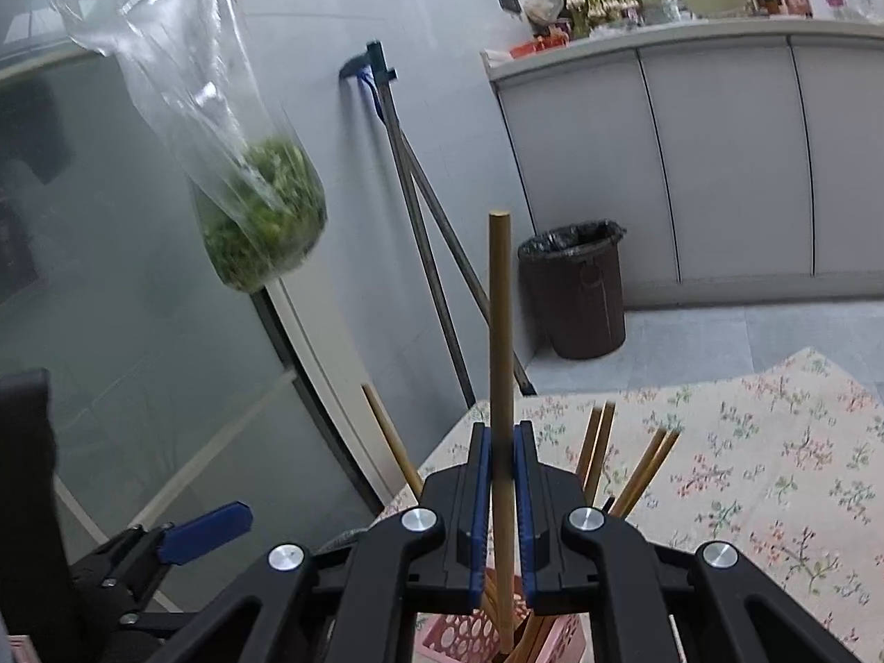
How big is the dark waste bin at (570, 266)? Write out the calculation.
True span ≈ 36.3 cm
Edges: (571, 225), (571, 358)
Apparent span = 358 - 225 = 133 px
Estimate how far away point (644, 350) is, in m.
1.06
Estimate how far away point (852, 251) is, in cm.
86.8
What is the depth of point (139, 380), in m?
0.25
